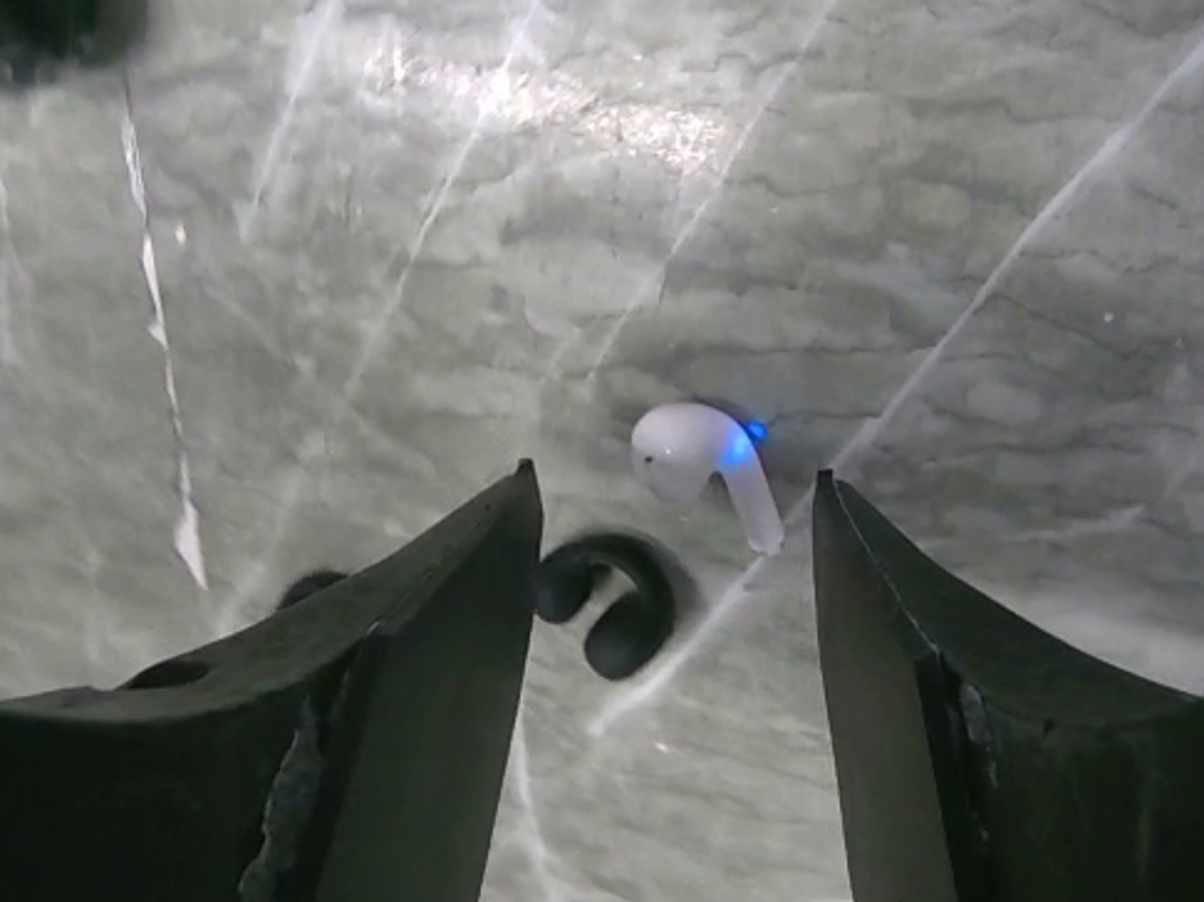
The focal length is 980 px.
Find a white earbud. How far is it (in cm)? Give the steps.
Location: (702, 459)
Endpoints: (640, 421), (775, 500)
Size in pixels = √((775 − 640)² + (500 − 421)²) = 156 px
Physical size ≈ 2.6 cm
Depth = focal length × physical size / size in pixels = 980 × 2.6 / 156 = 16.3 cm
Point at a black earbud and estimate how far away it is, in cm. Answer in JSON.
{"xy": [598, 595], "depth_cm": 18.2}
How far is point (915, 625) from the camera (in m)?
0.088
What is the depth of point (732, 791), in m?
0.199
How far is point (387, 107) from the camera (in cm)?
15.0
